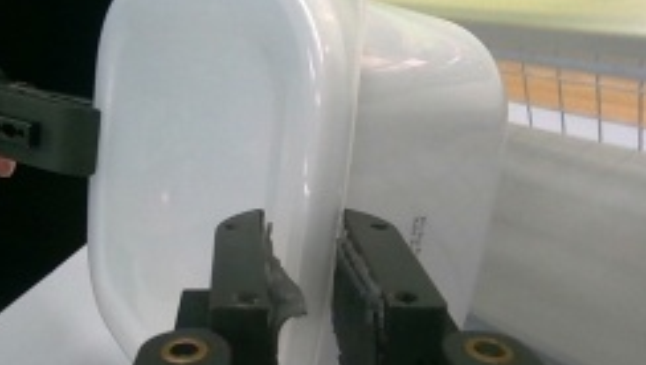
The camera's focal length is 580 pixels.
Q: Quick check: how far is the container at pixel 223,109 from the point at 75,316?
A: 42.2 centimetres
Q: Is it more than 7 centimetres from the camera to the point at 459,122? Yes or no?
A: yes
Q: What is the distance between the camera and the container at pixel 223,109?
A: 13.9 centimetres
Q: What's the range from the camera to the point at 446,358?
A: 7.0 centimetres
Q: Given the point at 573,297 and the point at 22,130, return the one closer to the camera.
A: the point at 22,130
